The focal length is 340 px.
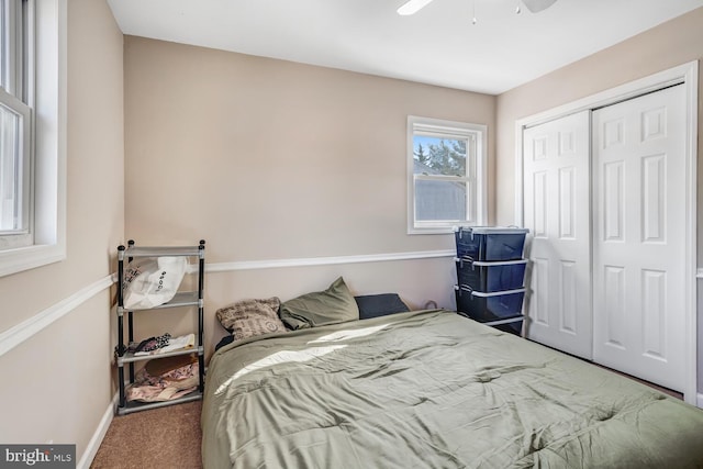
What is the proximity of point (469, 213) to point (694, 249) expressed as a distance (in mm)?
1746

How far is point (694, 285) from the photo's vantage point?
2154 millimetres

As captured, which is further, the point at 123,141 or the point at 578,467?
the point at 123,141

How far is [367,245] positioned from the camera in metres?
3.05

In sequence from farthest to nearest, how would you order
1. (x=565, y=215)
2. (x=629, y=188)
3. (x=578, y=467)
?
(x=565, y=215) → (x=629, y=188) → (x=578, y=467)

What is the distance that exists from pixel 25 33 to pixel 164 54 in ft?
4.10

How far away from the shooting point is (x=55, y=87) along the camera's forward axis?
1.32 metres

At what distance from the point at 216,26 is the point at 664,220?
3.33 metres

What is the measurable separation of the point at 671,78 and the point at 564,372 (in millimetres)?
2131

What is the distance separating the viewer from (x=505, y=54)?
269cm

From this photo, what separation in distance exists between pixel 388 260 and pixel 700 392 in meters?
2.24

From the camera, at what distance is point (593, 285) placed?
277 centimetres

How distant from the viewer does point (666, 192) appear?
230cm

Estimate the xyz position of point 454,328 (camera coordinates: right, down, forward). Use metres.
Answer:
(0.70, 0.65, 2.31)

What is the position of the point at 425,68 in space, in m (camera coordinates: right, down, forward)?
(0.64, -1.44, 2.93)

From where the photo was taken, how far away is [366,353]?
1.94 meters

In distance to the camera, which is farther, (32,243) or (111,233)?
(111,233)

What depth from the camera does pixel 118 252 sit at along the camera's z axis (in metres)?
2.10

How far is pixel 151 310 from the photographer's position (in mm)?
2377

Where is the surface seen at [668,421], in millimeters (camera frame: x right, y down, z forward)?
(1128, 664, 1198)

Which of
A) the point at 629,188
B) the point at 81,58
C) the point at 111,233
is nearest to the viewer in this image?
the point at 81,58

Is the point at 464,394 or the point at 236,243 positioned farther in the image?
the point at 236,243

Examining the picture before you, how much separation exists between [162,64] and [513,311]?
346cm
